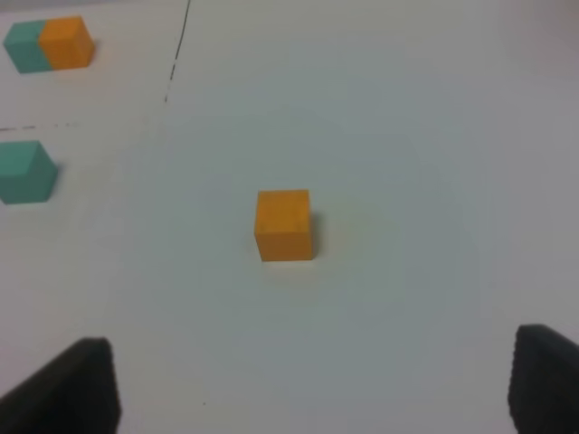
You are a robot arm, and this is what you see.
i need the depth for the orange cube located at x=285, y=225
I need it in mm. Around 404 mm.
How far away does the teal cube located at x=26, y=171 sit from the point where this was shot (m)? Around 0.46 m.
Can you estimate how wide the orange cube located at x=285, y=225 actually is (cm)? Something like 4 cm.
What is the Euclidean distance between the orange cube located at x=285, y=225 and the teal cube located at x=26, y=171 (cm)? ~23 cm
